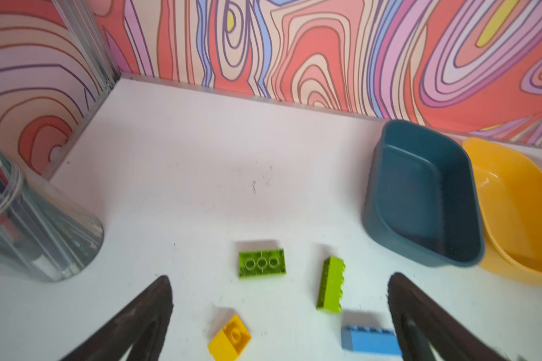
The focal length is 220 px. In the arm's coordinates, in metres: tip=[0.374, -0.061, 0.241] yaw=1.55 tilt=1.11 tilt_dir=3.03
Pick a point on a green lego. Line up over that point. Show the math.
Green lego: at (331, 283)
Going straight down, the gripper lands at: (242, 321)
Offset right in the image ≈ 0.111 m
Offset up in the image ≈ 0.038 m
Image right, in the arm's axes = (cos(yaw), sin(yaw)) = (cos(1.55), sin(1.55)) = (0.021, 1.000)
Image up, in the arm's axes = (-sin(yaw), cos(yaw)) = (-1.000, 0.021)
Move = offset right × image right + offset up × image up = 0.111 × (0.021, 1.000) + 0.038 × (-1.000, 0.021) = (-0.036, 0.112) m
Goal = tip + move = (0.374, -0.061) + (-0.036, 0.112) = (0.338, 0.051) m
Length of the move = √((-0.036)² + 0.112²) = 0.118 m
Lined up to begin with (within 0.02 m)? 0.118 ≥ 0.02, so no
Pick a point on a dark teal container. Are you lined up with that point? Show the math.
Dark teal container: at (421, 214)
Going straight down, the gripper lands at: (242, 321)
Offset right in the image ≈ 0.311 m
Offset up in the image ≈ 0.151 m
Image right, in the arm's axes = (cos(yaw), sin(yaw)) = (cos(1.55), sin(1.55)) = (0.021, 1.000)
Image up, in the arm's axes = (-sin(yaw), cos(yaw)) = (-1.000, 0.021)
Move = offset right × image right + offset up × image up = 0.311 × (0.021, 1.000) + 0.151 × (-1.000, 0.021) = (-0.144, 0.314) m
Goal = tip + move = (0.374, -0.061) + (-0.144, 0.314) = (0.230, 0.253) m
Length of the move = √((-0.144)² + 0.314²) = 0.345 m
Lined up (within 0.02 m)? 0.345 ≥ 0.02, so no
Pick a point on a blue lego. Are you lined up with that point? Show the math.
Blue lego: at (361, 339)
Going straight down, the gripper lands at: (242, 321)
Offset right in the image ≈ 0.142 m
Offset up in the image ≈ -0.018 m
Image right, in the arm's axes = (cos(yaw), sin(yaw)) = (cos(1.55), sin(1.55)) = (0.021, 1.000)
Image up, in the arm's axes = (-sin(yaw), cos(yaw)) = (-1.000, 0.021)
Move = offset right × image right + offset up × image up = 0.142 × (0.021, 1.000) + (-0.018) × (-1.000, 0.021) = (0.021, 0.142) m
Goal = tip + move = (0.374, -0.061) + (0.021, 0.142) = (0.395, 0.081) m
Length of the move = √(0.021² + 0.142²) = 0.144 m
Lined up (within 0.02 m)? 0.144 ≥ 0.02, so no
